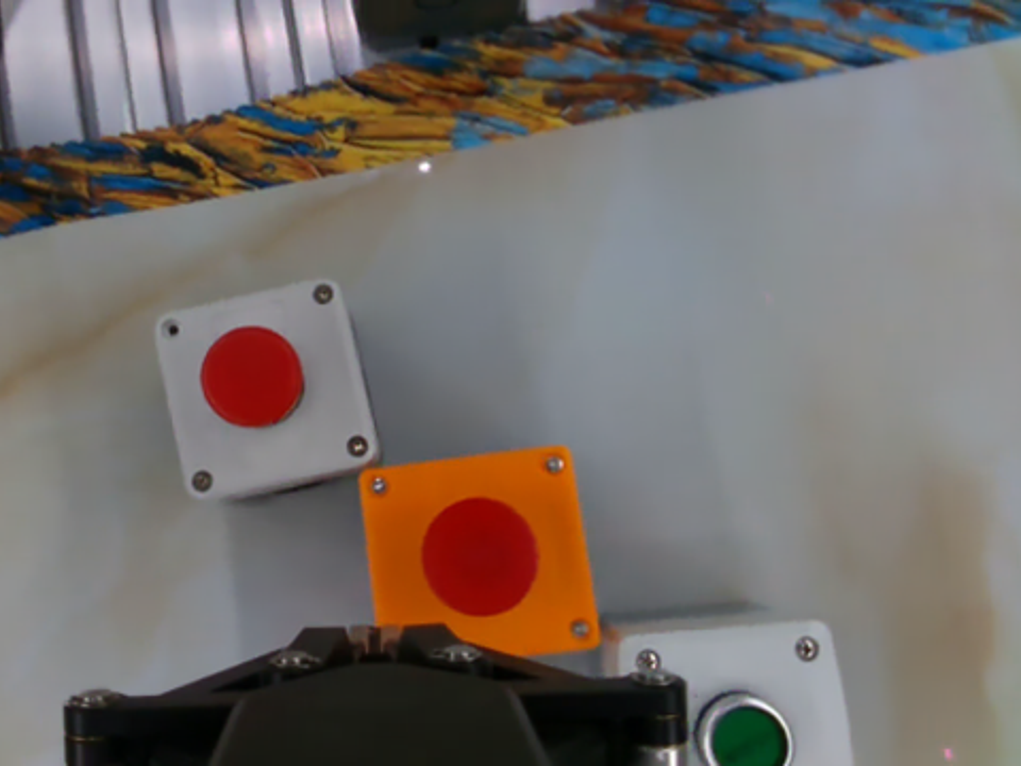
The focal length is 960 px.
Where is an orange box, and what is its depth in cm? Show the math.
Position in the image: (475, 539)
Edges: (370, 572), (585, 546)
Span in the image = √((585 - 370)² + (572 - 546)²) = 217 px
Physical span ≈ 7.8 cm
Depth = focal length × physical span / span in the image = 960 × 7.8 / 217 = 34.5 cm
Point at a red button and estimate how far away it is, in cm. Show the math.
Position in the image: (254, 371)
Edges: (215, 341), (288, 413)
Span in the image = √((288 - 215)² + (413 - 341)²) = 103 px
Physical span ≈ 3.5 cm
Depth = focal length × physical span / span in the image = 960 × 3.5 / 103 = 32.6 cm
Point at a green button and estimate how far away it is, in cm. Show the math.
Position in the image: (741, 726)
Edges: (713, 736), (788, 736)
Span in the image = 788 - 713 = 75 px
Physical span ≈ 2.4 cm
Depth = focal length × physical span / span in the image = 960 × 2.4 / 75 = 30.7 cm
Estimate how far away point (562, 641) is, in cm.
34.1
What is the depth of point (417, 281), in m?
0.427
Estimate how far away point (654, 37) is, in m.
0.431
